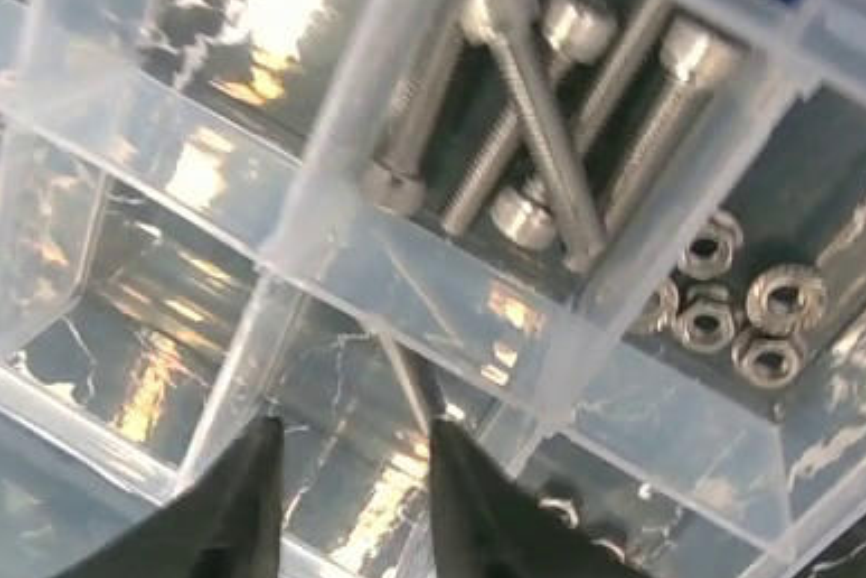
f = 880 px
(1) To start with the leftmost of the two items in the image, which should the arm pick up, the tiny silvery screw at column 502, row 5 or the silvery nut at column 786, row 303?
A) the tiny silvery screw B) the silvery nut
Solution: A) the tiny silvery screw
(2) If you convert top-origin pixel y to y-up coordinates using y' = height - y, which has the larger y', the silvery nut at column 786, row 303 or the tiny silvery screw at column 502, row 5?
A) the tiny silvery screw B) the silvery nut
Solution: A) the tiny silvery screw
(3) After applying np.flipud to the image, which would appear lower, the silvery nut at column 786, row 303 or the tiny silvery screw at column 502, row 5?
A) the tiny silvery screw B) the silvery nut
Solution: A) the tiny silvery screw
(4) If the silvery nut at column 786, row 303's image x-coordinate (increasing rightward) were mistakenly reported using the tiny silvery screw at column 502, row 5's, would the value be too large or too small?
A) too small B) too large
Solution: A) too small
